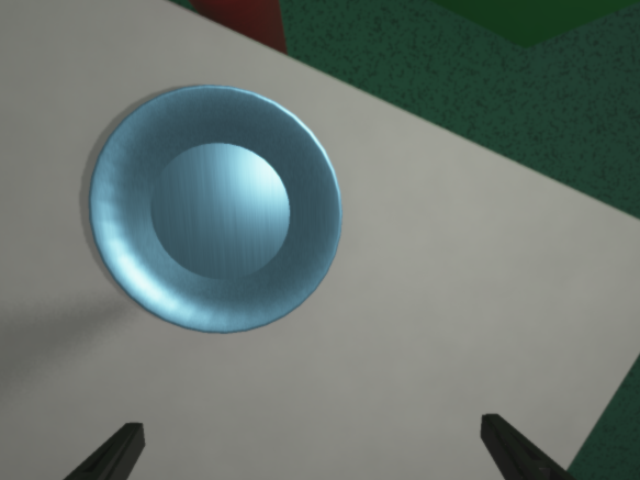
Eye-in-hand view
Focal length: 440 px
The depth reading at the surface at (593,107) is 1105 mm.
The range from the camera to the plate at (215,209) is 398 mm.
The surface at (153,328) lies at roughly 426 mm from the camera.
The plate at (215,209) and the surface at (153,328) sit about 136 mm from each other.
